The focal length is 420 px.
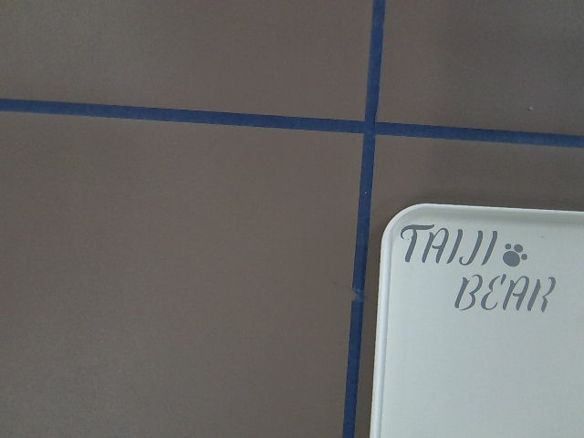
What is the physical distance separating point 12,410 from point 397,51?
432 millimetres

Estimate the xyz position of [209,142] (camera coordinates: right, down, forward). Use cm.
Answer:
(-6.7, -6.3, 34.1)

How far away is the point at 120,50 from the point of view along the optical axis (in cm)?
33.7

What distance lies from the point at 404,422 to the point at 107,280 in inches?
10.64

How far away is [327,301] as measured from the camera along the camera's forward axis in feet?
1.141

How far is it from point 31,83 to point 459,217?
14.14 inches

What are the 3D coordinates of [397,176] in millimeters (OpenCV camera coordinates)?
(85, -36, 343)

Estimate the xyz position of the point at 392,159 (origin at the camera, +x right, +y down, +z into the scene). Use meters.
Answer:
(0.081, -0.050, 0.342)

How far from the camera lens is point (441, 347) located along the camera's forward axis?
0.348 m

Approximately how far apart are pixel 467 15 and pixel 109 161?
0.309 m

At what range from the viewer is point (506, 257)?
1.132 ft

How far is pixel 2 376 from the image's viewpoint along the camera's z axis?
0.350 metres

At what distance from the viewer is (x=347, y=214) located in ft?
1.129

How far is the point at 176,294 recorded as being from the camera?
13.66 inches

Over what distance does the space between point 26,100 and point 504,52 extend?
38.3 cm

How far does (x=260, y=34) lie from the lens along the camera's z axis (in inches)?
13.24

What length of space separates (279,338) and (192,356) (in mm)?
73

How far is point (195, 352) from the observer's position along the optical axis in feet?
1.147
